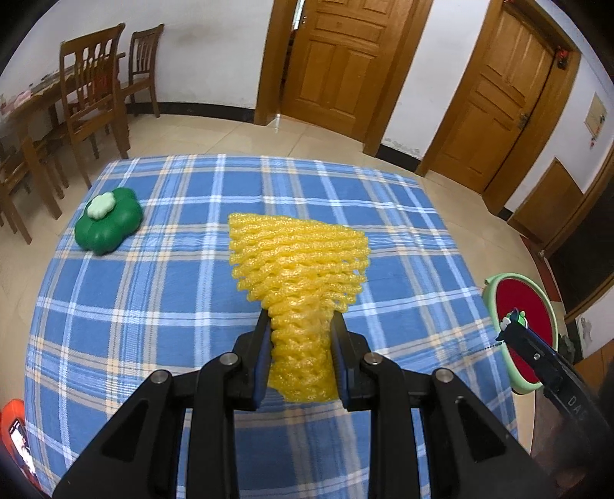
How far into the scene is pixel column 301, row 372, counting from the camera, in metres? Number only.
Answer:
0.089
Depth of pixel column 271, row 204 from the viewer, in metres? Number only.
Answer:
0.279
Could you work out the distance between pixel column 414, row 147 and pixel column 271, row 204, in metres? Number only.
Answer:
1.670
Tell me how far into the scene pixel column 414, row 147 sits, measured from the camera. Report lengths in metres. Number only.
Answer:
1.504
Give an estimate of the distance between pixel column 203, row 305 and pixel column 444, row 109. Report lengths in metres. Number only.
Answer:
1.802
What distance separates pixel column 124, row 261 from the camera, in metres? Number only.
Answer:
0.193
